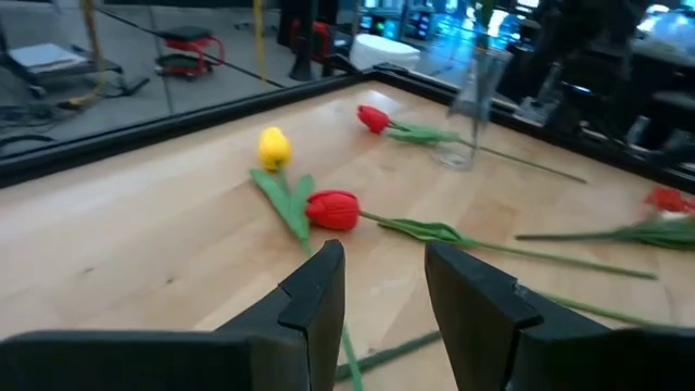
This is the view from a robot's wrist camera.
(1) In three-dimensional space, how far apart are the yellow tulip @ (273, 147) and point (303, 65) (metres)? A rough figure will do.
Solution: 3.52 m
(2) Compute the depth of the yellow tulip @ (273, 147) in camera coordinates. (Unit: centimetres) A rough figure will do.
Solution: 36 cm
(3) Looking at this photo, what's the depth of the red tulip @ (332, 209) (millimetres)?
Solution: 295 mm
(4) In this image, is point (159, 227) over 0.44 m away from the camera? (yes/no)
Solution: no
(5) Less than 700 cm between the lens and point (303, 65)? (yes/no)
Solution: yes
